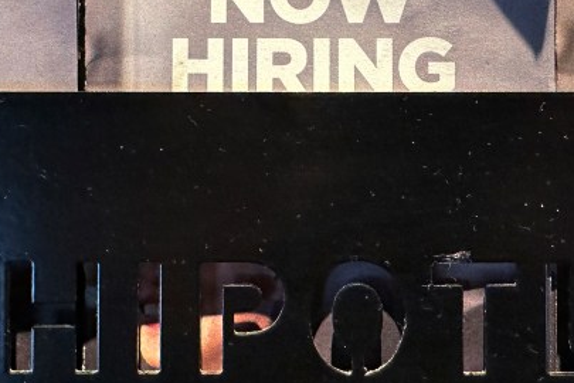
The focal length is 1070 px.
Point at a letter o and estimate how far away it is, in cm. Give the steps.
Pixel: (359, 318)
Edges: (350, 375), (367, 261)
Apparent size = sqrt((367 - 350)**2 + (375 - 261)**2) = 115 px
True size ~ 2.8 cm
Depth = focal length * true size / apparent size = 1070 * 2.8 / 115 = 26.1 cm
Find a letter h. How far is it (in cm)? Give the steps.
Pixel: (50, 317)
Edges: (6, 309), (97, 324)
Apparent size = sqrt((97 - 6)**2 + (324 - 309)**2) = 92 px
True size ~ 2.3 cm
Depth = focal length * true size / apparent size = 1070 * 2.3 / 92 = 26.8 cm
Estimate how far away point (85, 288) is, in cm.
26.6
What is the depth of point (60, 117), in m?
0.265
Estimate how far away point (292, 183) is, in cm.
26.6
